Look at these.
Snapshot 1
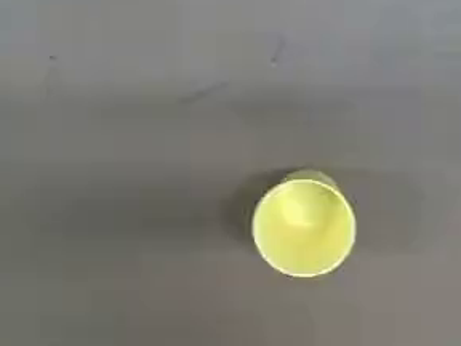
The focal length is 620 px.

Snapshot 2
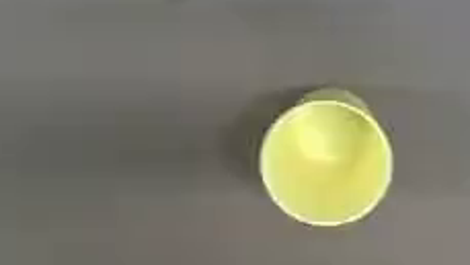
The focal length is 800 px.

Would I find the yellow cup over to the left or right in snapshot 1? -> right
